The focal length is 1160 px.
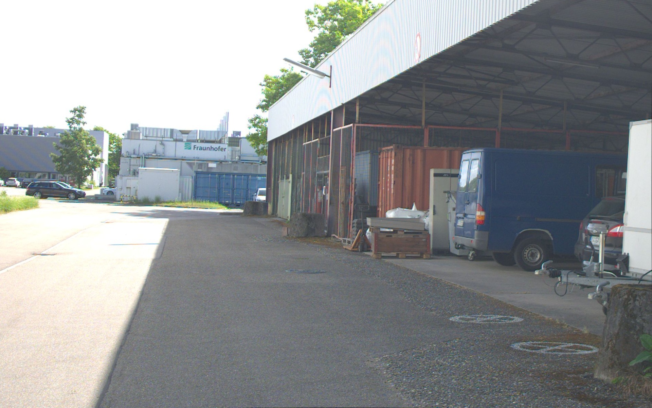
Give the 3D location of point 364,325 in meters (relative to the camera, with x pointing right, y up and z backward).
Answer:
(0.45, -1.39, -12.96)

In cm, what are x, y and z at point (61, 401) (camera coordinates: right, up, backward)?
(-183, -140, -814)

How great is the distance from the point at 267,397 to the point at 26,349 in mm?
3241

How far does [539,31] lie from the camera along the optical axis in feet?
88.8

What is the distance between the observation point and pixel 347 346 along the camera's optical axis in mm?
11209

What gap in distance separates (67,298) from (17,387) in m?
6.62

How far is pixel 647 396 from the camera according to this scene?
835 cm

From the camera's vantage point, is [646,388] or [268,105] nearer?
[646,388]

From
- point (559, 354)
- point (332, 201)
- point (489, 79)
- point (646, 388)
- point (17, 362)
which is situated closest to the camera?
point (646, 388)

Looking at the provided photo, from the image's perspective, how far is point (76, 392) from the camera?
853 cm

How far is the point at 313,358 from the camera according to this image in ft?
34.4

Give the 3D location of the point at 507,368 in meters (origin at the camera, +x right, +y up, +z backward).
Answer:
(1.56, -1.43, -9.90)

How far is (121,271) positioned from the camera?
20.0 metres

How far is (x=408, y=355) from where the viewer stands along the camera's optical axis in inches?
424

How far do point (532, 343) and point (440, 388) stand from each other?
283 centimetres

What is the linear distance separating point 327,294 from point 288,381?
24.8 feet

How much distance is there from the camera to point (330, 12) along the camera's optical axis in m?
73.5

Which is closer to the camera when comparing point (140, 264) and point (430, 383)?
point (430, 383)

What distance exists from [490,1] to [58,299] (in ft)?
25.2

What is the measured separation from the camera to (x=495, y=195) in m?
21.6

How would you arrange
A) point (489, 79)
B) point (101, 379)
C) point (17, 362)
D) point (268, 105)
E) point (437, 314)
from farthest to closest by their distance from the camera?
point (268, 105)
point (489, 79)
point (437, 314)
point (17, 362)
point (101, 379)

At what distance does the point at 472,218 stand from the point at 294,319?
9.92m

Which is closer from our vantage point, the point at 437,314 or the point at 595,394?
the point at 595,394
